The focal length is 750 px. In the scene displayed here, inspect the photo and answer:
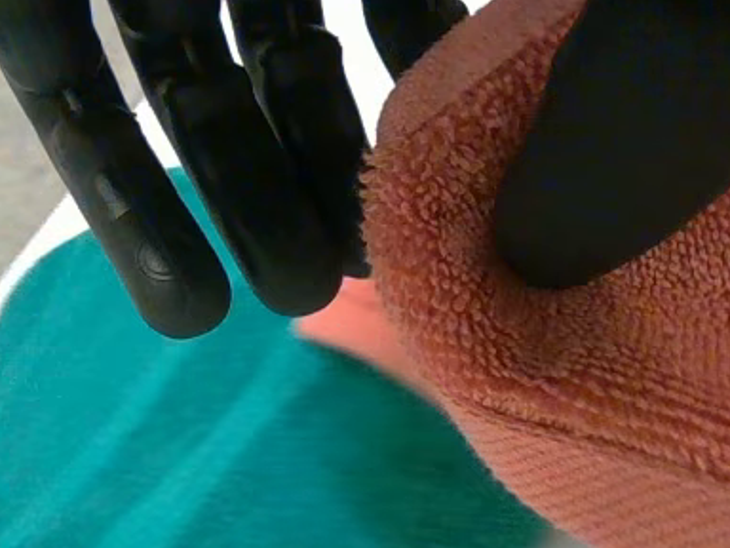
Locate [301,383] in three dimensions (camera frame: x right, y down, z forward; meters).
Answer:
(-0.021, 0.037, 0.250)

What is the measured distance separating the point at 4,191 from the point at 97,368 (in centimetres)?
32.5

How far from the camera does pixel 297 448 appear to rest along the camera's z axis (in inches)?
9.06

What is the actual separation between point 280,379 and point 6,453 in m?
0.216

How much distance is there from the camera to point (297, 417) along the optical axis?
23.9 cm

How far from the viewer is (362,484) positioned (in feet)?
0.690

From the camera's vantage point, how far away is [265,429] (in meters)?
0.243

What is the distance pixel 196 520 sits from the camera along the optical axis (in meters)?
0.229

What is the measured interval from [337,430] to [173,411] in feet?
0.307

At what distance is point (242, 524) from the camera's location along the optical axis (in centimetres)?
22.0

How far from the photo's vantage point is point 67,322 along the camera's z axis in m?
0.426

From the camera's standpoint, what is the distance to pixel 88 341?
398 mm

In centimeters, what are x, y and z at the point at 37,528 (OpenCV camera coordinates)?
(-12.7, 9.8, 28.3)

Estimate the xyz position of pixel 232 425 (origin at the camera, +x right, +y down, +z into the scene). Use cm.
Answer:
(-4.6, 5.3, 26.0)

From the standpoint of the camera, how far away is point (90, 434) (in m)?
0.336
